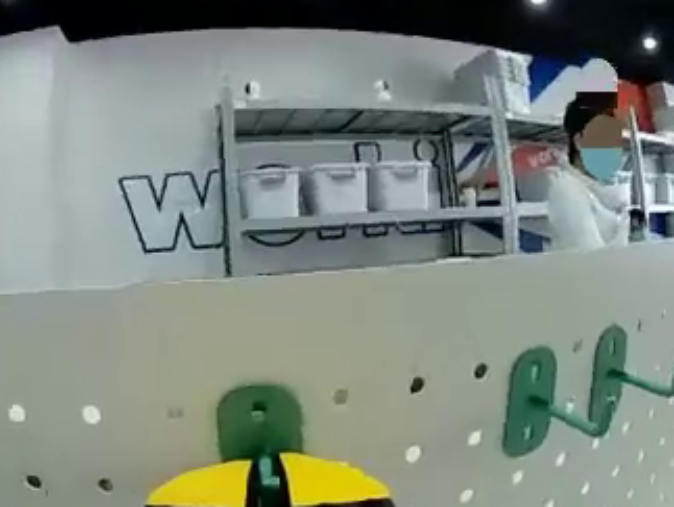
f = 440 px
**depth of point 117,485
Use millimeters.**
I'd say 112 millimeters.

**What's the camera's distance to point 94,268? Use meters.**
Looks like 2.239 meters.

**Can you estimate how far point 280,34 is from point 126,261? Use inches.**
It comes to 68.1 inches.

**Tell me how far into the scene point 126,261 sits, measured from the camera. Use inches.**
Looks like 90.4 inches.

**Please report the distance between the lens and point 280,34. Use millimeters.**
Its depth is about 2597 millimeters.

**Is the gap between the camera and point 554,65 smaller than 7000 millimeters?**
Yes.

